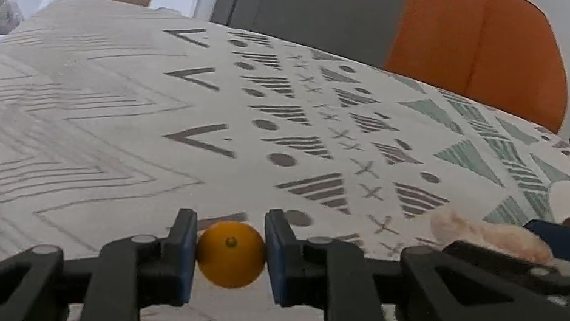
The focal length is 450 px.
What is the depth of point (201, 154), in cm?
27.7
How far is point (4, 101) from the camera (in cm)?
26.0
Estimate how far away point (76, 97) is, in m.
0.290
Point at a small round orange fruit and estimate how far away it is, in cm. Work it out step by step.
Pixel: (229, 248)
Opposite edges: (231, 221), (231, 288)
Apparent size = 288 − 221 = 67 px
Actual size ≈ 2.0 cm
Depth = focal length × actual size ÷ apparent size = 450 × 2.0 ÷ 67 = 13.4 cm
